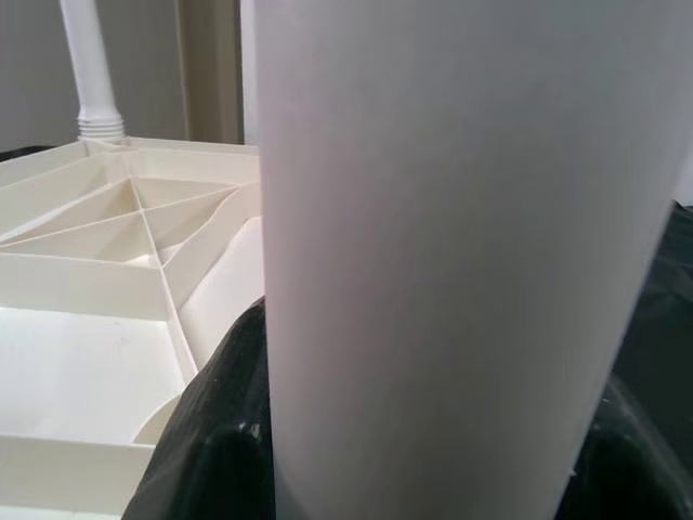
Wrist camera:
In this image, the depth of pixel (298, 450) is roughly 57 mm.
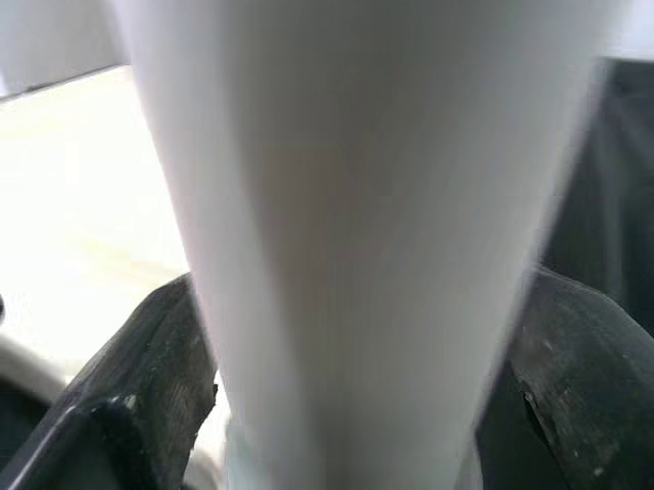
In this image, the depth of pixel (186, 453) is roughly 66 mm.
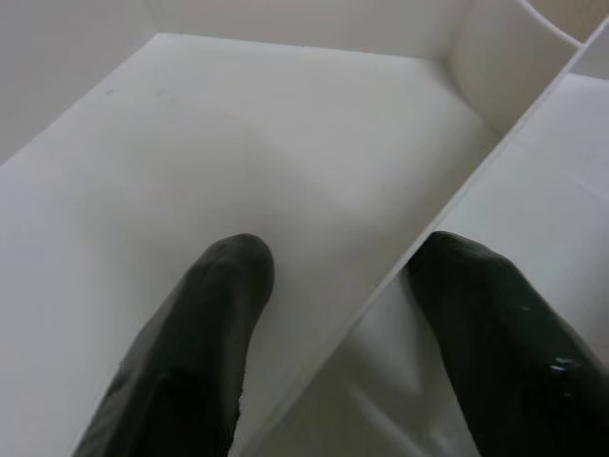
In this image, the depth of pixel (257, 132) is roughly 143 mm.
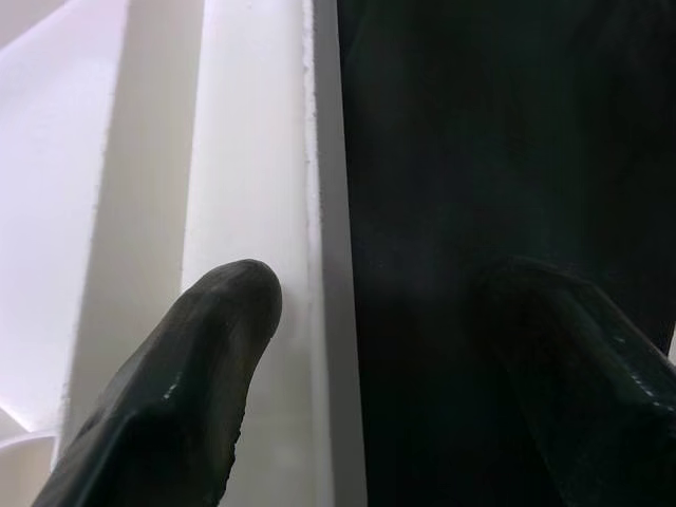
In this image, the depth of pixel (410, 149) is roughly 129 mm.
